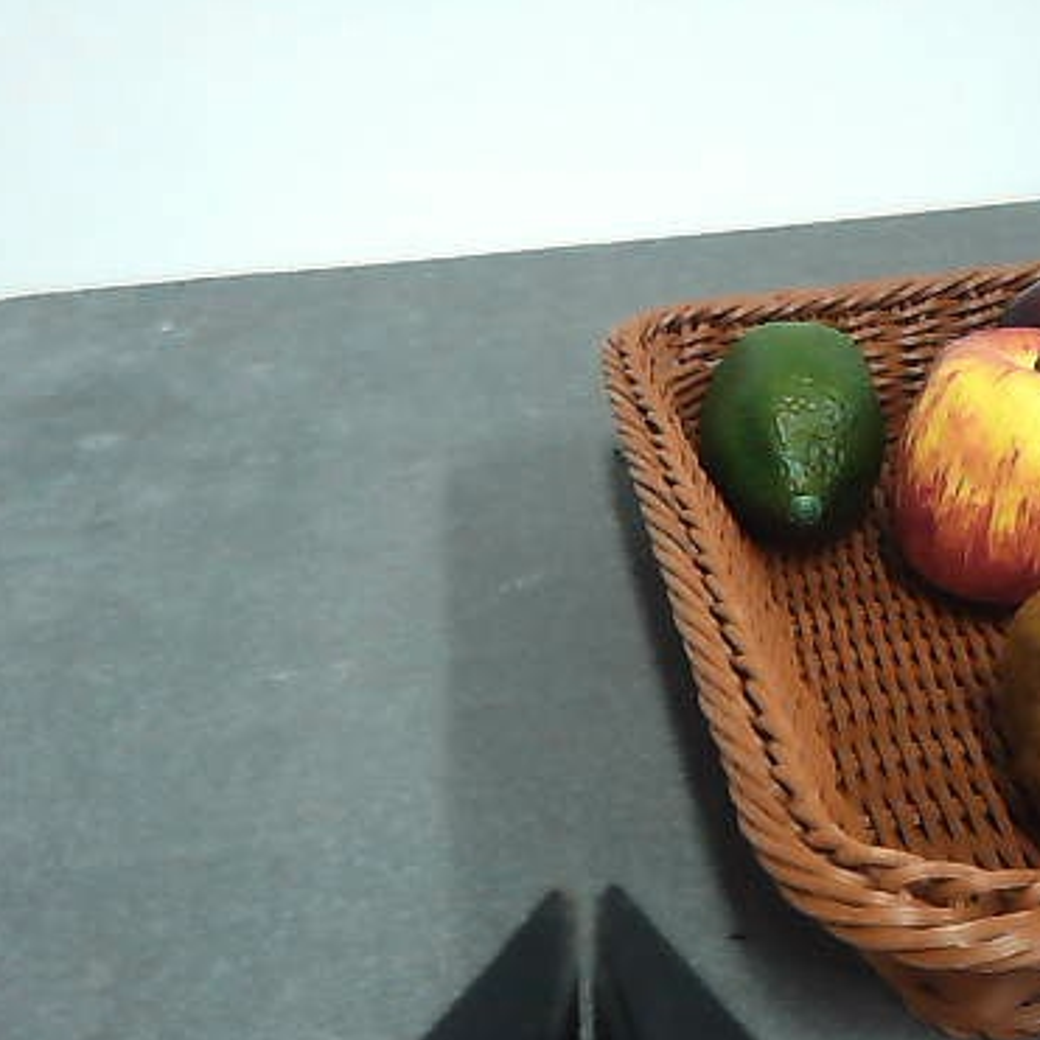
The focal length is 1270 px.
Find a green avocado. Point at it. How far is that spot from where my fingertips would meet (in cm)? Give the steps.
Where the fingertips would meet: at (597, 927), depth ≈ 12.3 cm
Green avocado: at (794, 421), depth ≈ 36.5 cm
Forward = object depth − fingertip depth = 36.5 − 12.3 = 24.2 cm
Right of the fingertips ≈ 5.8 cm
Down from the fingertips ≈ -8.7 cm
Straight-line distance = √(forward² + right² + down²) = √(24.2² + 5.8² + (-8.7)²) = 26.4 cm
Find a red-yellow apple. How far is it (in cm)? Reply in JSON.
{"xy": [1035, 435], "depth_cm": 31.5}
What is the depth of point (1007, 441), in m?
0.318
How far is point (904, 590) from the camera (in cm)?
36.8
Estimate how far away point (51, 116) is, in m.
0.646
